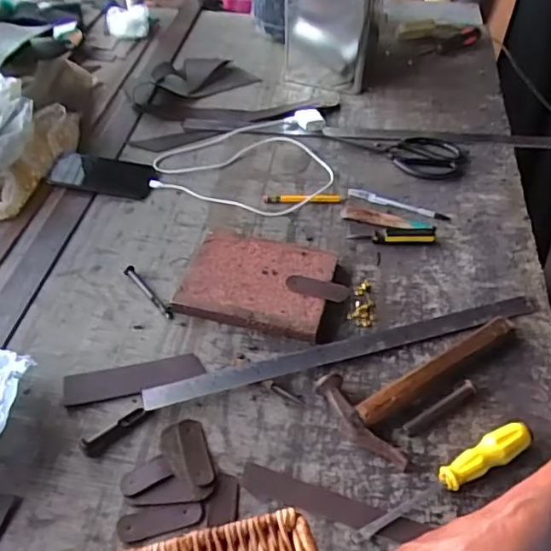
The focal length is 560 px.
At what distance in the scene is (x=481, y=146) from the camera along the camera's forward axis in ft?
3.168

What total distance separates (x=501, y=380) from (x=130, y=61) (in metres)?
0.991

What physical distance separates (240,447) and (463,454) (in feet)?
0.729

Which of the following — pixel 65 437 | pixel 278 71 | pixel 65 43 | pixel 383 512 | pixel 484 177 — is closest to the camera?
pixel 383 512

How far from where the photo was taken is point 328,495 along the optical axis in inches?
21.38

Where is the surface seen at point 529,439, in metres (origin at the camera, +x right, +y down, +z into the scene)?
(0.251, 0.162, 0.557)

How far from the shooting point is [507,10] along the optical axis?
1622 millimetres

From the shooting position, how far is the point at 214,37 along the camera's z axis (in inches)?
47.88

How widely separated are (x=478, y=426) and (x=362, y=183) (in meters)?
0.425

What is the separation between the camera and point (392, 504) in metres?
0.537

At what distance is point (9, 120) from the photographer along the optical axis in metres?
0.852

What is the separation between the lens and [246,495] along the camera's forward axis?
54.5 cm

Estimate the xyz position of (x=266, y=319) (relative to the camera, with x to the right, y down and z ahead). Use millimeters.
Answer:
(-11, 52, 673)

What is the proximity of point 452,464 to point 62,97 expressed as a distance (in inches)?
36.25

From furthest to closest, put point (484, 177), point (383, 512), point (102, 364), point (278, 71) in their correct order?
point (278, 71)
point (484, 177)
point (102, 364)
point (383, 512)

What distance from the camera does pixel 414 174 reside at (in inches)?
35.29

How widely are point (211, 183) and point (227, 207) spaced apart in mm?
66

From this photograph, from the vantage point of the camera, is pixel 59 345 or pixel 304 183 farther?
pixel 304 183

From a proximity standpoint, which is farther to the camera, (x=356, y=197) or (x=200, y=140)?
(x=200, y=140)

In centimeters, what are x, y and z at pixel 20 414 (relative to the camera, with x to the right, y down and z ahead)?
(-27.7, 15.1, 61.3)

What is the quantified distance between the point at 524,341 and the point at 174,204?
52.6 centimetres

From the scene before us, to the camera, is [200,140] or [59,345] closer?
[59,345]

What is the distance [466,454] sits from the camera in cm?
54.7
